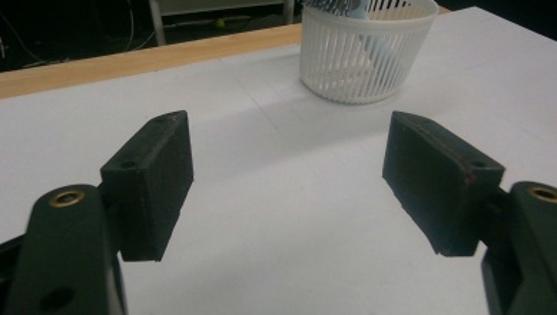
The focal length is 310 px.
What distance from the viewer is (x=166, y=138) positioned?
8.8 centimetres

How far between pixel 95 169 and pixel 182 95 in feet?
0.398

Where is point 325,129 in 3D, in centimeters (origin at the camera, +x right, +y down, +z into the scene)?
(4.7, -2.8, 31.0)

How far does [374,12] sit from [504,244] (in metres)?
0.360

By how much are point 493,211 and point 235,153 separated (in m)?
0.222

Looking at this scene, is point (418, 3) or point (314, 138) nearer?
point (314, 138)

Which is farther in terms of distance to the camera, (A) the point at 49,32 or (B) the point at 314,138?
(A) the point at 49,32

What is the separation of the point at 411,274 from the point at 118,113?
29.2 centimetres

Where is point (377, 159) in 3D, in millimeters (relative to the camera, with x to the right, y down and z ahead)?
(90, 2, 286)

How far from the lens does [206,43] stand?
464 millimetres

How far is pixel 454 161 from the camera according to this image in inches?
3.12

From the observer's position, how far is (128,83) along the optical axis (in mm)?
341

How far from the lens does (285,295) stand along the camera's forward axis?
194 mm

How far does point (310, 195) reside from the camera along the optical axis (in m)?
0.251

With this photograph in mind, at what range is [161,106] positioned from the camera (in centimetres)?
31.7

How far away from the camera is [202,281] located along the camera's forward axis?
19.6 centimetres

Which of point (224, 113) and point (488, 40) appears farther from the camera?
point (488, 40)
